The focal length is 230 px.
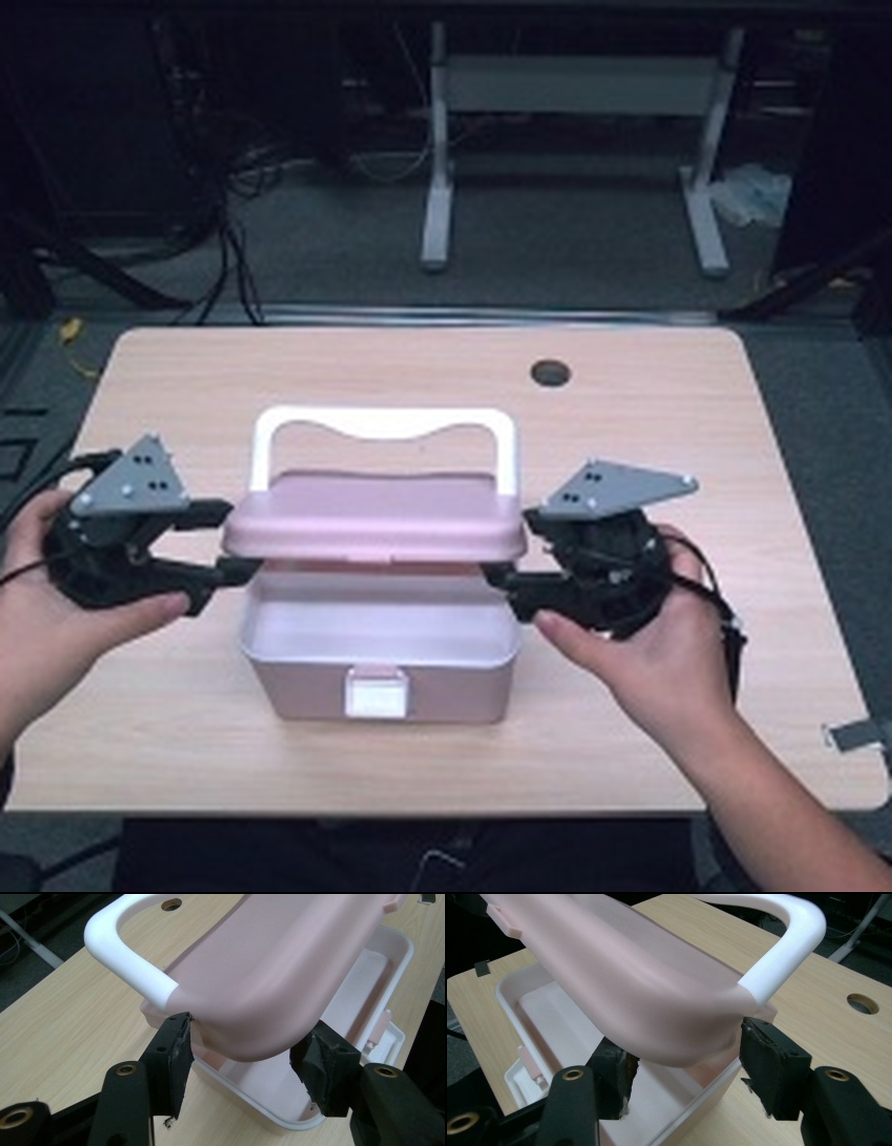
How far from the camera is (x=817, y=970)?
44.5 centimetres

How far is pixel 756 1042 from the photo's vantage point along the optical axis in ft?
0.270

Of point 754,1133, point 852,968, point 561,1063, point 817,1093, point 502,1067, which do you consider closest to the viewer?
point 817,1093

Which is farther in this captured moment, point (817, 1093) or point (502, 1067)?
point (502, 1067)

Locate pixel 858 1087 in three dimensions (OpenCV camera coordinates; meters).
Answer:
(0.051, 0.018, 0.061)

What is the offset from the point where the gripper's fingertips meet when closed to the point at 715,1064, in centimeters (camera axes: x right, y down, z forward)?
(3.2, 3.4, 9.2)

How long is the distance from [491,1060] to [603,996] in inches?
12.83

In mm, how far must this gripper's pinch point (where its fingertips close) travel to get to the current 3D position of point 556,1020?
164

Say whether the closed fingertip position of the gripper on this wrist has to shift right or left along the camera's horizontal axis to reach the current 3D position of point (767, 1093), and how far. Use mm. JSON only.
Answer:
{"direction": "right", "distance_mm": 24}

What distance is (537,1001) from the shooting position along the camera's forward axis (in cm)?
23.9

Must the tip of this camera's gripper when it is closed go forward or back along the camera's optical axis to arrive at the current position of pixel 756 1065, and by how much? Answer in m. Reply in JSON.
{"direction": "back", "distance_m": 0.029}

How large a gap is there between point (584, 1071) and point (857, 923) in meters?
2.382

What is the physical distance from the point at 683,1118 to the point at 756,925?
1869 mm

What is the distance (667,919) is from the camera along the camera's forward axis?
553 mm

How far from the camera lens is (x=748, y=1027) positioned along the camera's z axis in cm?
9.1

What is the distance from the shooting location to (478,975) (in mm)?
417

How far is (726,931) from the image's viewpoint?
52.8 cm

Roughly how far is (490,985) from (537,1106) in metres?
0.447

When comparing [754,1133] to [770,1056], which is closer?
[770,1056]

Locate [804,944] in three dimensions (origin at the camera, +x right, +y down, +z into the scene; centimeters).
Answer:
(6.8, -3.8, 11.4)

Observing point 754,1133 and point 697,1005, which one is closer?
point 697,1005

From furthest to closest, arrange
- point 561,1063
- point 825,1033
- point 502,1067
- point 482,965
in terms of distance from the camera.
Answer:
point 482,965
point 825,1033
point 502,1067
point 561,1063

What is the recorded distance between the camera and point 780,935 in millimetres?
1676

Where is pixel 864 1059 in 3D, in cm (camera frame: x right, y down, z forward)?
(28.1, 5.7, 32.5)

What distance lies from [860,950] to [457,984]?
2.147m

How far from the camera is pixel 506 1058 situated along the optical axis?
0.314 m

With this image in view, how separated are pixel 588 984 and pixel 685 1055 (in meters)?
0.045
